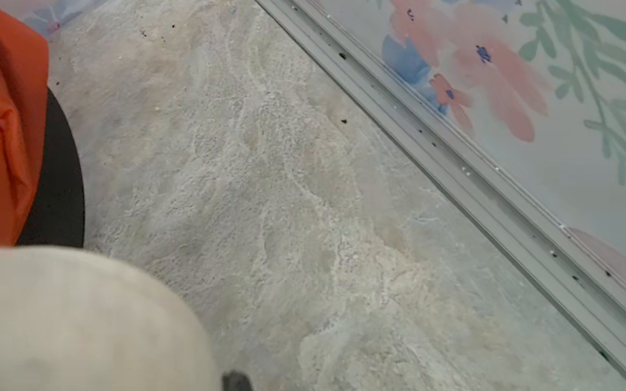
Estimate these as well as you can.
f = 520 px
Along the camera's viewing axis, the spot at pixel (159, 258) is 39 centimeters out.
Straight-line distance, the spot at pixel (191, 237) to the spot at pixel (577, 77): 26 centimeters.
Judging by eye, the spot at pixel (569, 387) is 34 centimeters from the camera.
Behind the spot at pixel (577, 77), at a greater camera distance, sits the spot at pixel (191, 237), by 9 centimeters.
